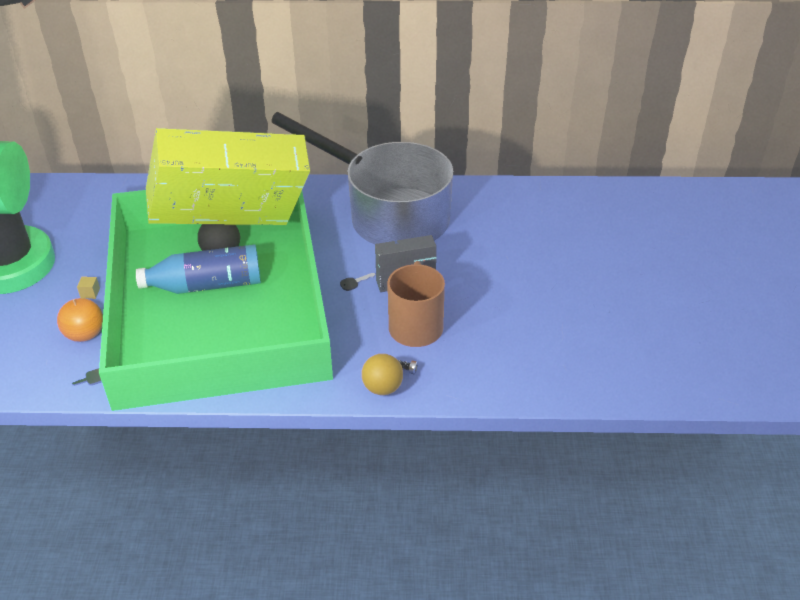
Measure how much further back the pot at (390,182) is relative to the box at (402,256). A rough figure will do. Answer: about 0.2 m
Measure how much further back the point at (760,457) is relative to the key at (353,282). A rough figure will do. Answer: about 0.9 m
Measure how much further back the point at (613,574) is relative to the cube at (88,287). A rough figure will do. Answer: about 0.7 m
Measure how much further back the point at (315,481) is relative to the point at (373,251). A rough figure will do. Answer: about 0.8 m
Measure how much further back the point at (406,493) is relative to the point at (156,178). A rough figure will do. Answer: about 1.0 m
Report the depth value at the point at (218,194). A rough figure will do. Answer: about 1.4 m
